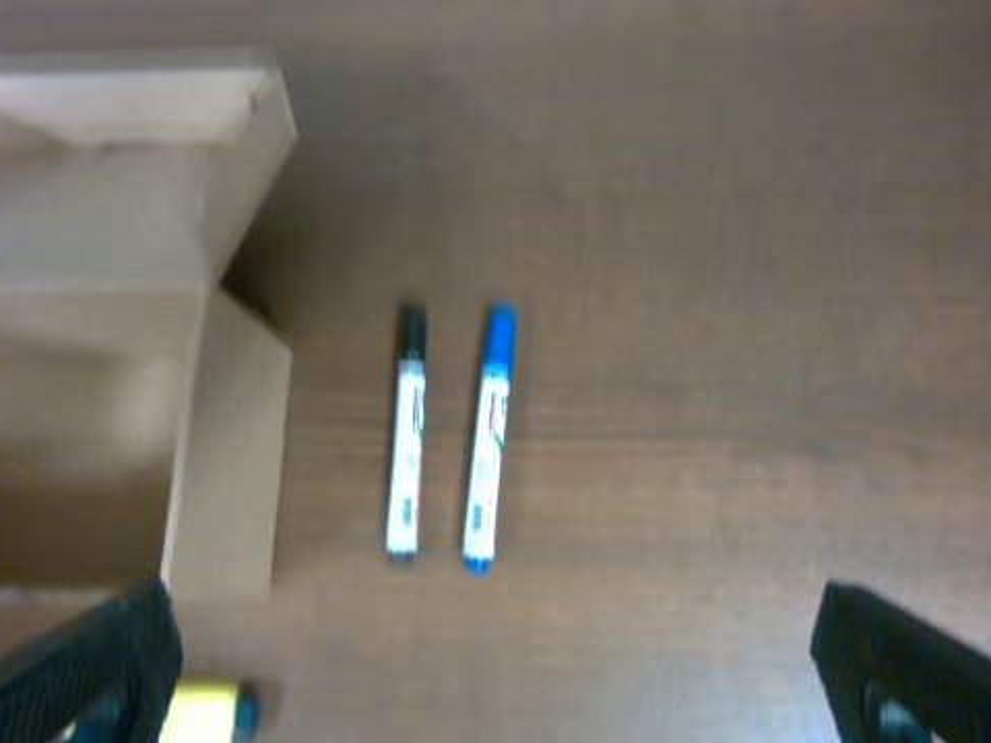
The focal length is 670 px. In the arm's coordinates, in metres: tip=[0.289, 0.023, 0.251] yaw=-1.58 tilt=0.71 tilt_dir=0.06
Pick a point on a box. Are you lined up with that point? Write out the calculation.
Box: at (69, 378)
Spot straight below the gripper: (534, 578)
Gap right in the picture ≈ -0.274 m
Gap up in the picture ≈ 0.108 m
Picture right, in the arm's axes = (cos(yaw), sin(yaw)) = (cos(-1.58), sin(-1.58)) = (-0.009, -1.000)
Picture up, in the arm's axes = (-sin(yaw), cos(yaw)) = (1.000, -0.009)
Move = gap right × picture right + gap up × picture up = -0.274 × (-0.009, -1.000) + 0.108 × (1.000, -0.009) = (0.110, 0.273) m
New position = tip + move = (0.289, 0.023) + (0.110, 0.273) = (0.399, 0.296) m
Distance to move = √(0.110² + 0.273²) = 0.294 m
Lined up (within 0.02 m)? 0.294 ≥ 0.02, so no
